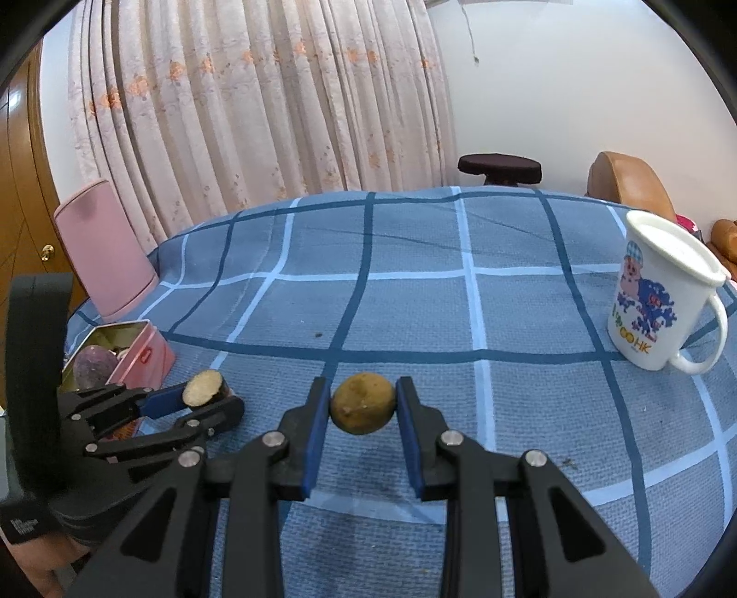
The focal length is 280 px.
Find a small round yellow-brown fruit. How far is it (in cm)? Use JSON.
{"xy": [362, 405], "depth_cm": 10.7}
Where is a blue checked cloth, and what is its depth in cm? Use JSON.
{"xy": [482, 293], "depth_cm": 22.3}
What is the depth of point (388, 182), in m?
1.637
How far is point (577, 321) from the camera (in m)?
0.180
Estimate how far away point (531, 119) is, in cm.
148.0
